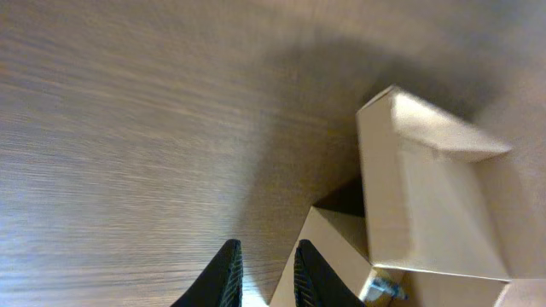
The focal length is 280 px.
Report the depth difference of pixel (531, 66) with respect to pixel (423, 120).
About 82 mm.
Using depth, how far is pixel (359, 203) from pixel (93, 133)?
About 268 mm.
distance camera pixel (359, 203)
About 316 mm.
quick q: pixel (328, 133) under 150 mm from the cam? Answer yes or no.
No.
Please tell me the depth of pixel (136, 286) as seen from the camera.
About 256 mm.
distance camera pixel (386, 164)
About 223 mm.
I'd like to know the distance between pixel (386, 164) and pixel (136, 286).
About 250 mm.
Along the viewing direction, how far away is pixel (93, 133)?
About 208 mm.
